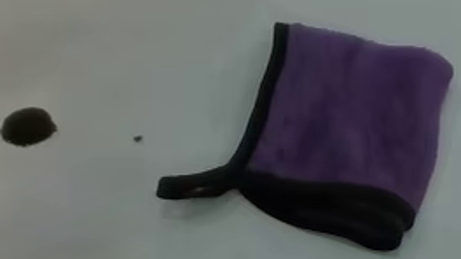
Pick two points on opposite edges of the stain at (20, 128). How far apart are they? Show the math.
True size: about 2.8 cm
Edge pixels: (0, 134), (52, 119)
Apparent size = sqrt((52 - 0)^2 + (134 - 119)^2) = 54 px
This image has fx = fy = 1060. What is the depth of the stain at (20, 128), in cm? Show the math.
Depth = focal length * true size / apparent size = 1060 * 2.8 / 54 = 55.0 cm
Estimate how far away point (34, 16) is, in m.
0.617
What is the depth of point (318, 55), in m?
0.602
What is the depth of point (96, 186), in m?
0.559
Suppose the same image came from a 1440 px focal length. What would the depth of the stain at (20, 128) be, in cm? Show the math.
Depth = focal length * true size / apparent size = 1440 * 2.8 / 54 = 74.7 cm
